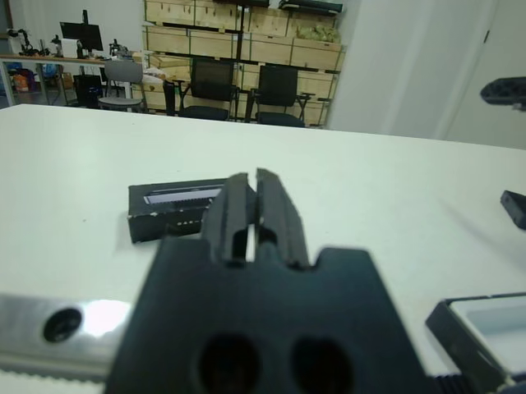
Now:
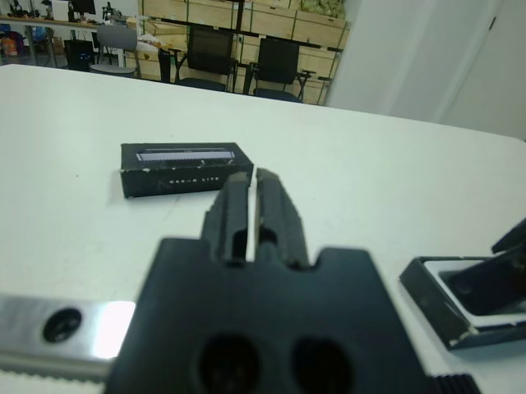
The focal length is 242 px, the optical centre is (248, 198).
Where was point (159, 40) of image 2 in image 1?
[163, 72]
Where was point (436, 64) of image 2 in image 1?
[434, 79]
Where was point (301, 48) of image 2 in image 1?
[299, 72]
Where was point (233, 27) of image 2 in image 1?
[234, 57]
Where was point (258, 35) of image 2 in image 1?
[257, 63]
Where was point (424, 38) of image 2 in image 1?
[419, 56]
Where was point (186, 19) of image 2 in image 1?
[189, 51]
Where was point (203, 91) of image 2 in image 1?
[207, 122]
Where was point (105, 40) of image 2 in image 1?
[112, 74]
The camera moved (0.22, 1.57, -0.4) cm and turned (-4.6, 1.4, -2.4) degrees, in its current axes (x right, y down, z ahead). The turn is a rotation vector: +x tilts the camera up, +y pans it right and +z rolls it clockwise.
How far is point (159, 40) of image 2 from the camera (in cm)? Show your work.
In image 1: (163, 72)
Lens distortion: small
Corrected for the turn = (163, 72) rotated by (4.6, -1.4, 2.4) degrees = (158, 41)
Shift in x = 158 - 159 = -1 px, too small to triangulate
Depth ≈ 241.3 cm
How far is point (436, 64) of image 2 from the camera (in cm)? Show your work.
In image 1: (434, 79)
Lens distortion: small
Corrected for the turn = (434, 79) rotated by (4.6, -1.4, 2.4) degrees = (438, 65)
Shift in x = 438 - 436 = 2 px, too small to triangulate
Depth ≈ 209.6 cm
